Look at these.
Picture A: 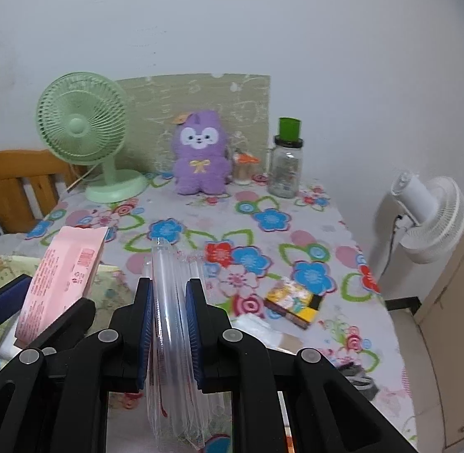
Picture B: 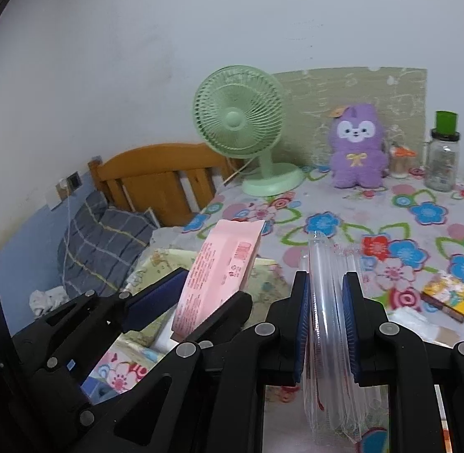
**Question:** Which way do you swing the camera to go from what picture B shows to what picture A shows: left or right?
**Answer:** Right

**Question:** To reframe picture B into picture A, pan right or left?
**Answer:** Right

